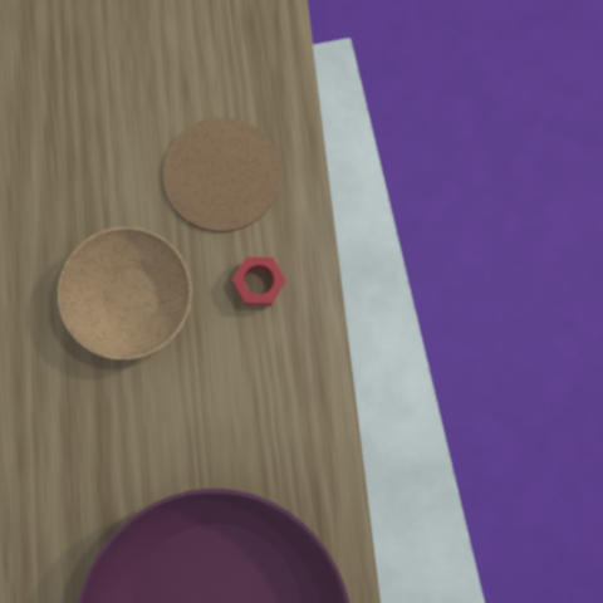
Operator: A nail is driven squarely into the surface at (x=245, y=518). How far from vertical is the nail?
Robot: 34°
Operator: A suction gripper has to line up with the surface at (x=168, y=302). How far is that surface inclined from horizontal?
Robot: 36°
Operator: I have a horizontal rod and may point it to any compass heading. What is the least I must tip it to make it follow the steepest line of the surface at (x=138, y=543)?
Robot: 39°
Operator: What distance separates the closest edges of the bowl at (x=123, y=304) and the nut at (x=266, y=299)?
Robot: 0.029 meters
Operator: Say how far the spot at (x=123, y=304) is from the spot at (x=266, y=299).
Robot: 0.102 meters
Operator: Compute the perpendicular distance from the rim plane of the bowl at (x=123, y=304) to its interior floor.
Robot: 0.024 meters
